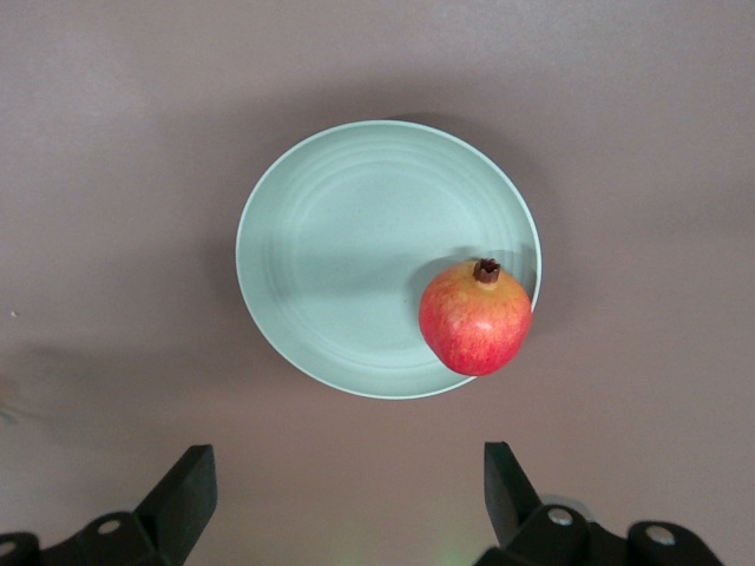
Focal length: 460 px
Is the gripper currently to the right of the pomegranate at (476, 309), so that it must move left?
no
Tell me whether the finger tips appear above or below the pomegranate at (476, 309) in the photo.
below
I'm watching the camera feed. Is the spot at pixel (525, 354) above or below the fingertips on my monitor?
above
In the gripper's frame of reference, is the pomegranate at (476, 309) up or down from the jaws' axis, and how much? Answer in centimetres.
up by 2.9 centimetres
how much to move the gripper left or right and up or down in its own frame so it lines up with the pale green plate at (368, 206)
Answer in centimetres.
right by 0.4 centimetres, then up by 9.6 centimetres
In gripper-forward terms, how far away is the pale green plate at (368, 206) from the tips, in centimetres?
18.6 centimetres
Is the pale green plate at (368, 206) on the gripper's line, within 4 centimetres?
no
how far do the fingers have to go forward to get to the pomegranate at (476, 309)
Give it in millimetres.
130 millimetres
